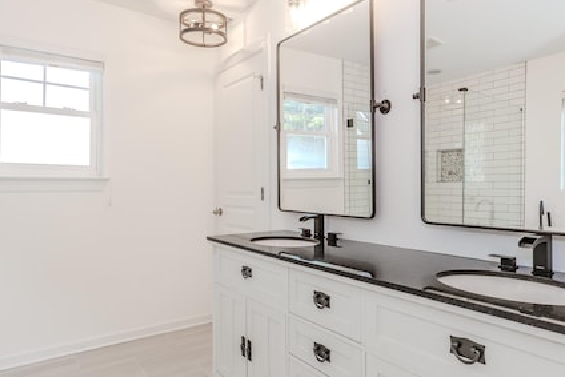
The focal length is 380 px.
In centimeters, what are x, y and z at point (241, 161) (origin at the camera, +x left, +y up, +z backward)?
(32, 22, -308)

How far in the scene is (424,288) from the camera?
1084 millimetres

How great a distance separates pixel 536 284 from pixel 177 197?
2747 millimetres

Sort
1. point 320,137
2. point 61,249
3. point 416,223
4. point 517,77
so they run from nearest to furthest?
point 517,77 → point 416,223 → point 320,137 → point 61,249

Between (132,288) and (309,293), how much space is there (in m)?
2.10

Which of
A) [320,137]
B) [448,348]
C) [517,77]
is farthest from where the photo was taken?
[320,137]

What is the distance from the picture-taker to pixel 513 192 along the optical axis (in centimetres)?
136

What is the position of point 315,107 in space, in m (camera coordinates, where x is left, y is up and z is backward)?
(-0.20, 0.50, -2.31)

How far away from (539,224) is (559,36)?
630 millimetres

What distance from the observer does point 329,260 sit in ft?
4.97

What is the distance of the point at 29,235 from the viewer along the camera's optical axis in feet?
8.98

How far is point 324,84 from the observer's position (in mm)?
2244

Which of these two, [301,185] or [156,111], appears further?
[156,111]

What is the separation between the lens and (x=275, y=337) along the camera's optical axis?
1701mm

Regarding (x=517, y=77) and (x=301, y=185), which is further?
(x=301, y=185)

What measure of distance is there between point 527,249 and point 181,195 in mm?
2661

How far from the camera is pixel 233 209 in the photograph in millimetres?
3197

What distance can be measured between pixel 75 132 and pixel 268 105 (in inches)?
59.1

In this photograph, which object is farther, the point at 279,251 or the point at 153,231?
the point at 153,231

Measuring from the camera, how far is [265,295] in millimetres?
1767

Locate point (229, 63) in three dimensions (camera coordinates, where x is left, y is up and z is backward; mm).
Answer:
(444, 1070, -3234)

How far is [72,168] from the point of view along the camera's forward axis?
115 inches

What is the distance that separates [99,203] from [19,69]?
3.55 feet
